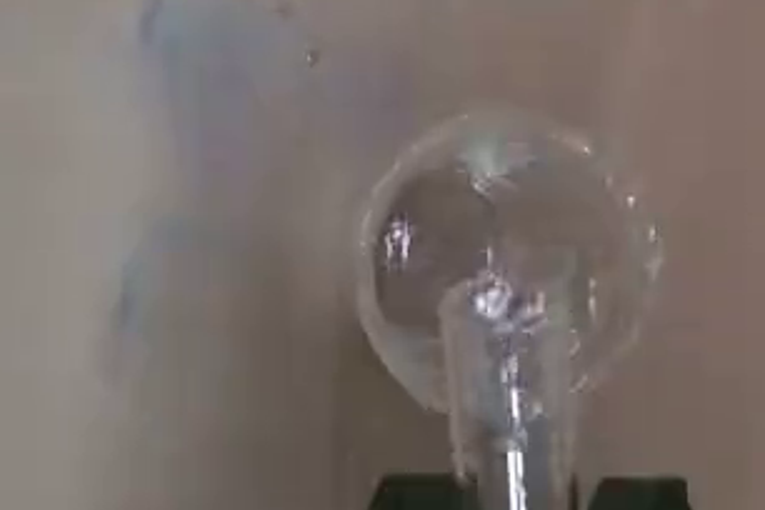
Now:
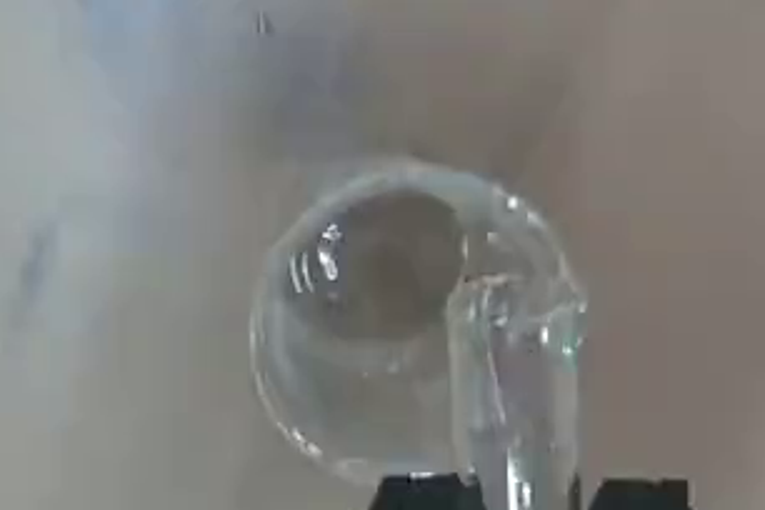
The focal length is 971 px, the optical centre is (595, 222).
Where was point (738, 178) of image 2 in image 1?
out of view
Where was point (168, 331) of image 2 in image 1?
[253, 357]
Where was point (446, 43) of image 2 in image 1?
[477, 55]
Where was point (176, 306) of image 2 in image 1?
[258, 332]
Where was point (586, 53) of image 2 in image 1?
[606, 49]
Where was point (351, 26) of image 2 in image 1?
[388, 50]
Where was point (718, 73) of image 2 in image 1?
[731, 53]
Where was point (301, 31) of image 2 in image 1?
[343, 59]
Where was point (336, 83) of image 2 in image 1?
[381, 104]
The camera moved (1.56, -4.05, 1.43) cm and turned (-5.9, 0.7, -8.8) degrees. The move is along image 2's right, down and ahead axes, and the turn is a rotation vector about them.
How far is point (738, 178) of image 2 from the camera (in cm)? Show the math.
In image 1: out of view, so can't triangulate
Depth ≈ 35.8 cm
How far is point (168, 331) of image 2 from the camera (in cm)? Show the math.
In image 1: (253, 357)
Lens distortion: small
With the camera's turn undone = (253, 357) rotated by (5.9, -0.7, 8.8) degrees = (233, 202)
Parallax in y = 202 - 331 = -129 px
Pixels from centre = 202 - 222 = -20 px
Depth = (focal length * move down - pixels from centre * move ahead) / parallax = (971 * (-4.05) - (-20) * 1.43) / (-129) = (-3932.55 - (-28.6)) / (-129) = -3903.95 / (-129) = 30.3 cm
